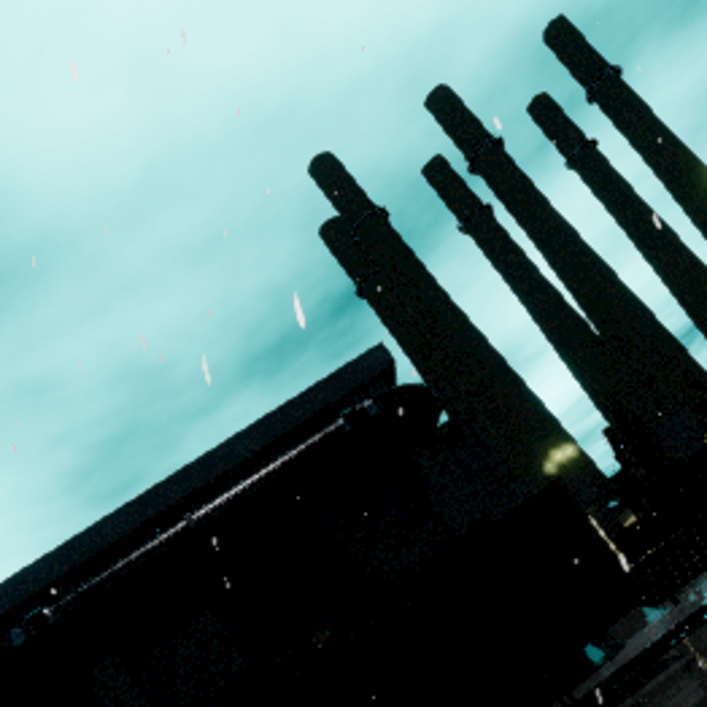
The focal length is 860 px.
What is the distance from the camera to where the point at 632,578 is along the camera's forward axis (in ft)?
95.1

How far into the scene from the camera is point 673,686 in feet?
41.7

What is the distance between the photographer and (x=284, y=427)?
78.0 feet

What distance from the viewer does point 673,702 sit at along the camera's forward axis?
11.5 m

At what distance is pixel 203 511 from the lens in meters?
22.3

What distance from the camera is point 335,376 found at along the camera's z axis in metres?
24.3

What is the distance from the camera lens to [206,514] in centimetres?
2226
